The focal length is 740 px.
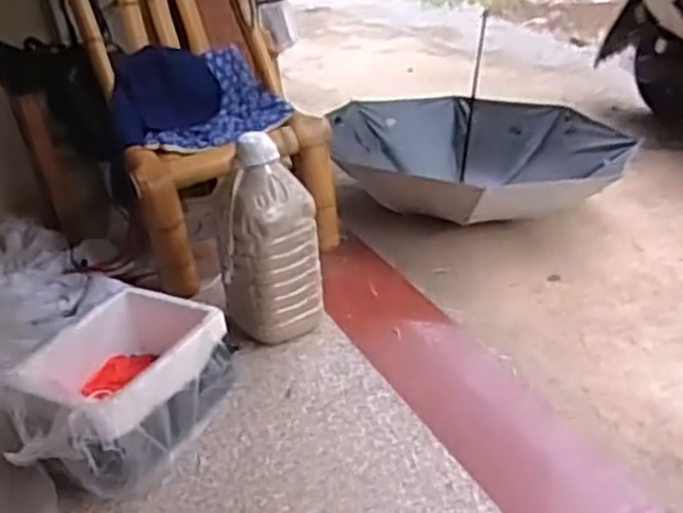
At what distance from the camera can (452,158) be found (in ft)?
7.741

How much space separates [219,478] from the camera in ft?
3.921

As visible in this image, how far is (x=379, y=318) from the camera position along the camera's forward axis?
5.145 ft

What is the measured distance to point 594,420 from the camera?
126.9cm

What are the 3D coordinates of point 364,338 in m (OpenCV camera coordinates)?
(0.045, 0.173, 1.514)

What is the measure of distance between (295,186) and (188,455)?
0.534 m

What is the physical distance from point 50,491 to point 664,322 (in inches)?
49.42

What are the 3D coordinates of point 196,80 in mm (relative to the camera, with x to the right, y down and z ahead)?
(-337, -390, 1813)

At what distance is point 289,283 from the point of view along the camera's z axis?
147.6cm

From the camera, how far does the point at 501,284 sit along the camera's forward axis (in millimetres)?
1646

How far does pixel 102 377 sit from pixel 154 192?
434mm

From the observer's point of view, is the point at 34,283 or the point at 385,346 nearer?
the point at 385,346

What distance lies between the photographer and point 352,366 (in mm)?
1434

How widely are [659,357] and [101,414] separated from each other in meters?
1.055

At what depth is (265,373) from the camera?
1.422m

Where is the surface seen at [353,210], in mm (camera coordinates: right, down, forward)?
(29, -100, 1905)

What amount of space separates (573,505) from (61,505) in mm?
800

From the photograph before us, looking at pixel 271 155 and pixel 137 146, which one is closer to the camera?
pixel 271 155

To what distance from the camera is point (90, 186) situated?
1842mm

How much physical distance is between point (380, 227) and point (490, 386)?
0.638 m
